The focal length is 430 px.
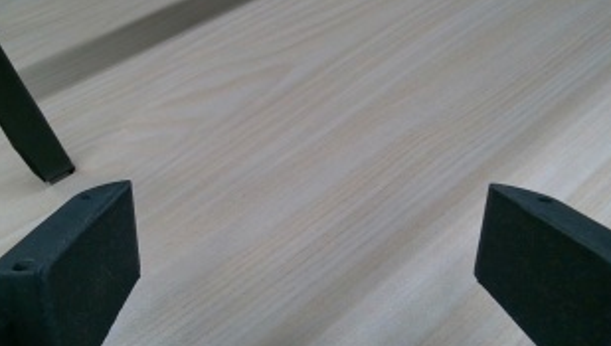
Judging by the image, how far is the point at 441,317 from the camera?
0.486 feet

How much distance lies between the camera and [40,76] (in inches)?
9.97

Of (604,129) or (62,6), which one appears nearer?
(604,129)

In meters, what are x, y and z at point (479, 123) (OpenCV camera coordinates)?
(0.082, -0.023, 0.211)

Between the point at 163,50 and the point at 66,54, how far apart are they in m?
0.07

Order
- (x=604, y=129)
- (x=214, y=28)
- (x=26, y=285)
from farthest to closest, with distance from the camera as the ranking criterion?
1. (x=214, y=28)
2. (x=604, y=129)
3. (x=26, y=285)

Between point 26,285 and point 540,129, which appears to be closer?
point 26,285

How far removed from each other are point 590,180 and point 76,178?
0.742ft

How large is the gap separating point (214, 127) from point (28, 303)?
0.532 feet

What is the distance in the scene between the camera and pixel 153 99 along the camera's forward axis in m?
0.23

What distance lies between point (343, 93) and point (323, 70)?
0.076 ft

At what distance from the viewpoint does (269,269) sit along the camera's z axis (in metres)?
0.16

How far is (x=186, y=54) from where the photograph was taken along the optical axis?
0.855 ft

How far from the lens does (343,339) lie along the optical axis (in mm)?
144

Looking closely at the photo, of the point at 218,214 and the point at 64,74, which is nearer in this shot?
the point at 218,214

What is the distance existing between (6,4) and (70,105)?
16.1 centimetres

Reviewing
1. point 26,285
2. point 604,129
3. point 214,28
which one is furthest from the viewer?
point 214,28

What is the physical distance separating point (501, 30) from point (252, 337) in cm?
22.5

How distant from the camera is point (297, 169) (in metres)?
0.20

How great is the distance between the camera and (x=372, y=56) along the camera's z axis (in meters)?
0.25

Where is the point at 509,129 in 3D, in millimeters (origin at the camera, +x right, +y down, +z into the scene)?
(94, -20, 207)

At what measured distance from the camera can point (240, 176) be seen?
0.634 feet

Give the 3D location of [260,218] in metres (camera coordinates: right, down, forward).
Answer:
(-0.019, 0.019, 0.178)
